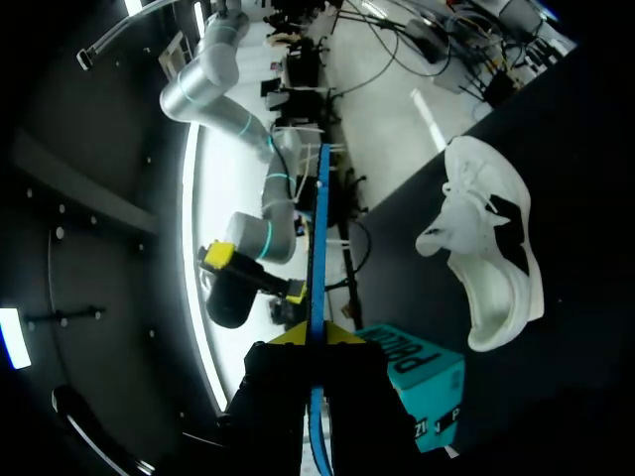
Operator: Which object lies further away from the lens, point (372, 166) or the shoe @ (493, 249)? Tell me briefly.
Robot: Probably point (372, 166).
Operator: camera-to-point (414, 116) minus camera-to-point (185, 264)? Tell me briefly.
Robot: Around -1.20 m, I think.
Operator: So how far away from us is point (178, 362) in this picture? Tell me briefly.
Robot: Its depth is about 2.33 m.
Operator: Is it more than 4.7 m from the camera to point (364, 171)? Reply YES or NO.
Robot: NO
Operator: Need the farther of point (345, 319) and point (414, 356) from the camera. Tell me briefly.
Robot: Point (345, 319) lies farther out.
